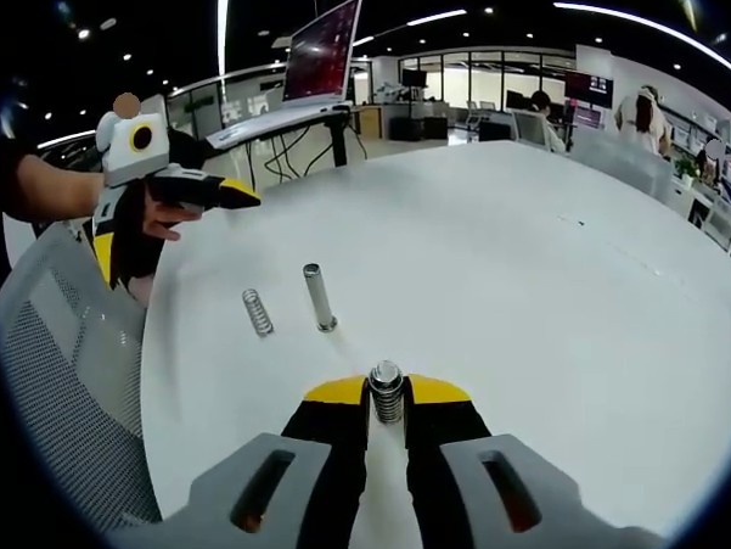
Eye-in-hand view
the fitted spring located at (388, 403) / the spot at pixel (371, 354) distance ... 2.4 in.
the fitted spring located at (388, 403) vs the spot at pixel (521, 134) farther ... The spot at pixel (521, 134).
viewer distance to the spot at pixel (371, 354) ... 7.0 in.
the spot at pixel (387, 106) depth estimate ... 161.6 in.
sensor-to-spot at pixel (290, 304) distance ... 8.9 in.
